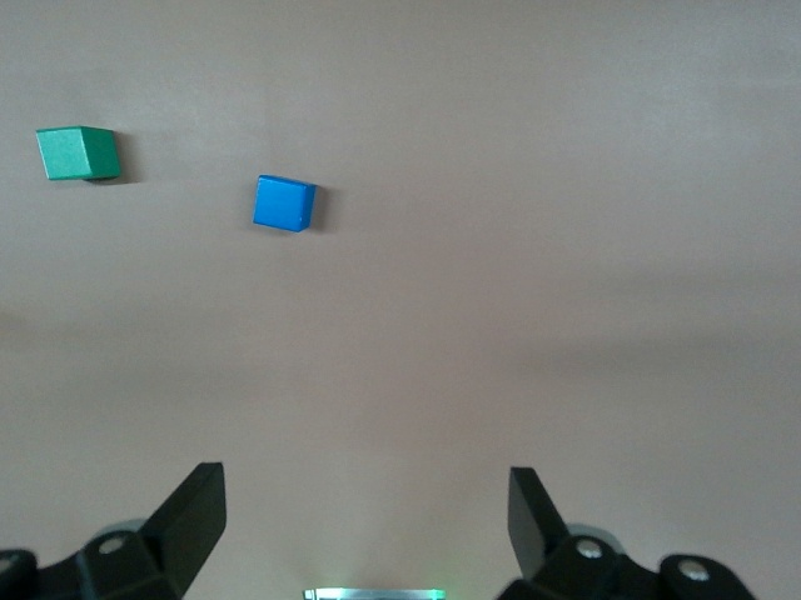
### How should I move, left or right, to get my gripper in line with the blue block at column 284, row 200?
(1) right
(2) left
2

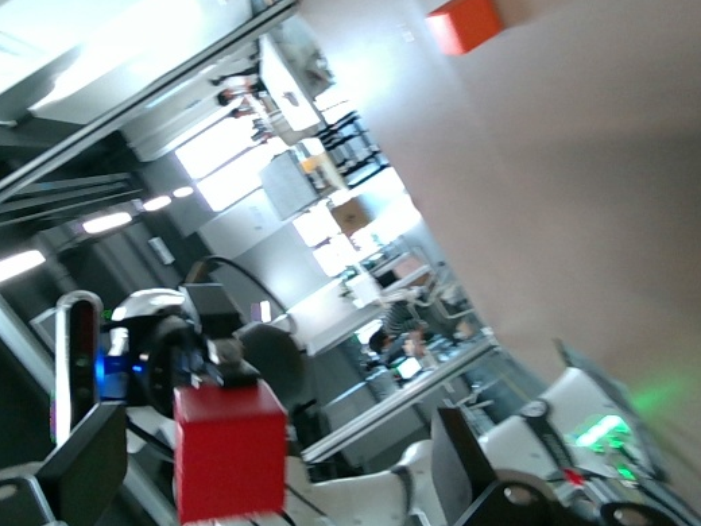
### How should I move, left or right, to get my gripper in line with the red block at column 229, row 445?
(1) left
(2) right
1

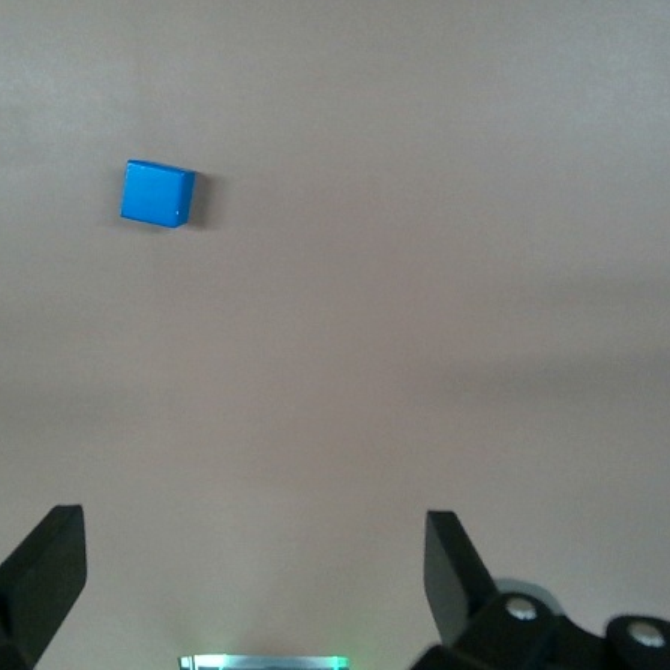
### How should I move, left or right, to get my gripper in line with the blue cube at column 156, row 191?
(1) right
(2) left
2

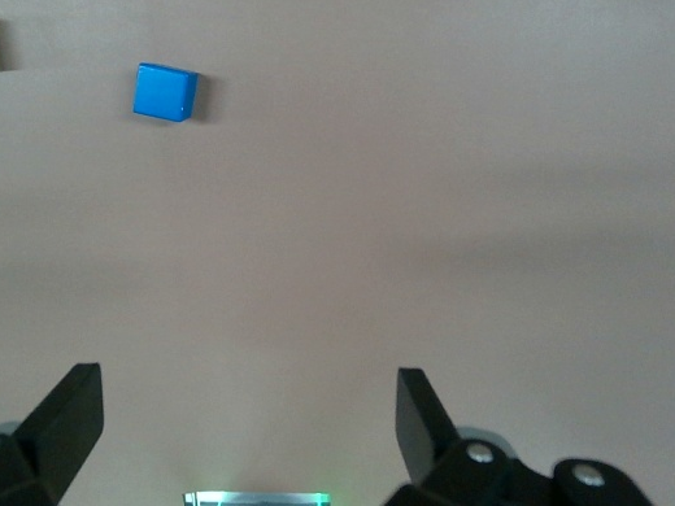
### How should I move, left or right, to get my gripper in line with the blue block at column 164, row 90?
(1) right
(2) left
2

